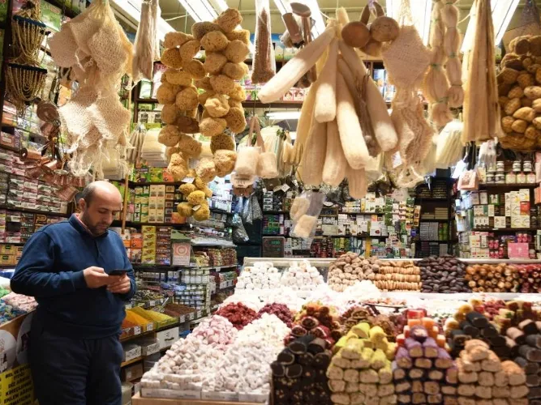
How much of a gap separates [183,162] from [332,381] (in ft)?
5.78

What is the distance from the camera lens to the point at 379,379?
70.0 inches

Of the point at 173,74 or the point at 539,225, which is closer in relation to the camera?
the point at 173,74

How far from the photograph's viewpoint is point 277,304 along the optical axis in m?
3.09

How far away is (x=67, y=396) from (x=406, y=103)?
2.34 m

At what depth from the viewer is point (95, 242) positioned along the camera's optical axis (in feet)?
9.93

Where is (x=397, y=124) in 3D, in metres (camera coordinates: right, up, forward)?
(0.53, 0.33, 2.05)

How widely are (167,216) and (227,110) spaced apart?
12.3ft

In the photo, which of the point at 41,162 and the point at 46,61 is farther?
the point at 46,61

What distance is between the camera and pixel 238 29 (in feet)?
9.50

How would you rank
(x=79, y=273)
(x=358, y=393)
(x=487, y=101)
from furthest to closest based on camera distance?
(x=79, y=273), (x=487, y=101), (x=358, y=393)

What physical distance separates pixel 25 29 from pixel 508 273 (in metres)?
4.31

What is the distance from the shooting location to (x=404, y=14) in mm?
2198

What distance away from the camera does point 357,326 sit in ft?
6.81

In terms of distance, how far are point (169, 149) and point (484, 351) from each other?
7.09ft

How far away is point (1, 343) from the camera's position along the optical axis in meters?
2.67

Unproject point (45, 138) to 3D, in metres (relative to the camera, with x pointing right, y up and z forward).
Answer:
(-2.26, 0.64, 4.97)

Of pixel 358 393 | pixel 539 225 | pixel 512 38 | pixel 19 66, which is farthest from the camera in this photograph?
pixel 539 225

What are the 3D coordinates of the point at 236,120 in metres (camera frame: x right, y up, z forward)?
(-0.20, 0.50, 2.97)

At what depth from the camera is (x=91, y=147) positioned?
264cm

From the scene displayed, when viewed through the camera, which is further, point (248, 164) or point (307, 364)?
point (248, 164)

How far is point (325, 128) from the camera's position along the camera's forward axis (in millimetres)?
2036

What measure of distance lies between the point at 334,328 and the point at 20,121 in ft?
12.6
